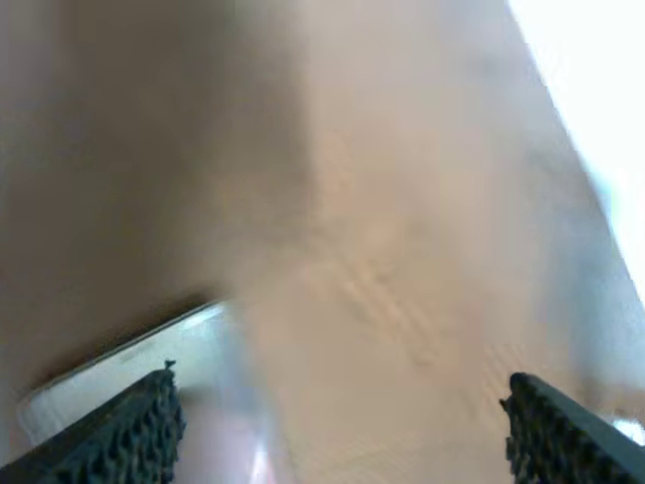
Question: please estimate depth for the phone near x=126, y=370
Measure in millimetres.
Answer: 188

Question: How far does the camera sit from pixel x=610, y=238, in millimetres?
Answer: 575

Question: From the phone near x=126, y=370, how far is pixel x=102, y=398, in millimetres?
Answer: 13

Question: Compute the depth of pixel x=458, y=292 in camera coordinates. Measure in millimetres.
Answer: 341

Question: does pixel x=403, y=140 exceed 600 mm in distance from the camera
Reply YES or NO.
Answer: NO

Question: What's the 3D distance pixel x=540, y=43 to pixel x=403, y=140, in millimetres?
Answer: 237

